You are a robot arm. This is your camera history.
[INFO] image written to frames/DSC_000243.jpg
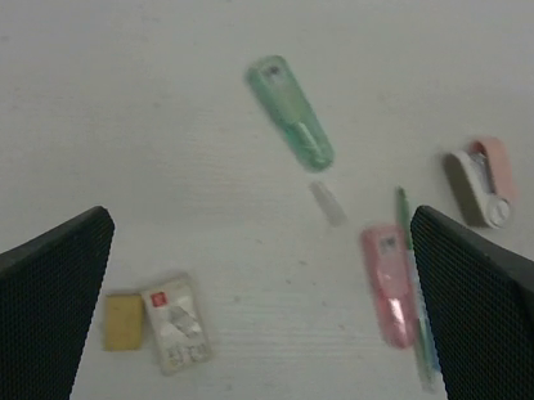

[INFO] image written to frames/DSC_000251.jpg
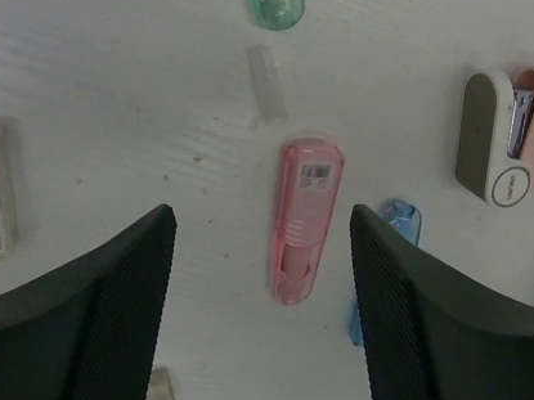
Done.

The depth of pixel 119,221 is 0.22 m.
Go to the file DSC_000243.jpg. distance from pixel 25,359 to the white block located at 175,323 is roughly 0.21 m
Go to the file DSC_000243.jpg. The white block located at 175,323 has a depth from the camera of 0.31 m.
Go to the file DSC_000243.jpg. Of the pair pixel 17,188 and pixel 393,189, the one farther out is pixel 393,189.
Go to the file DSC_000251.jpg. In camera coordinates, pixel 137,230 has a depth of 0.12 m.
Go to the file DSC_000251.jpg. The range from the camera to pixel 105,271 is 0.10 m.
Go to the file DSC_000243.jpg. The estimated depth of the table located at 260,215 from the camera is 0.34 m.
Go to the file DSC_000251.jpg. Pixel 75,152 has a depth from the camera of 0.21 m.
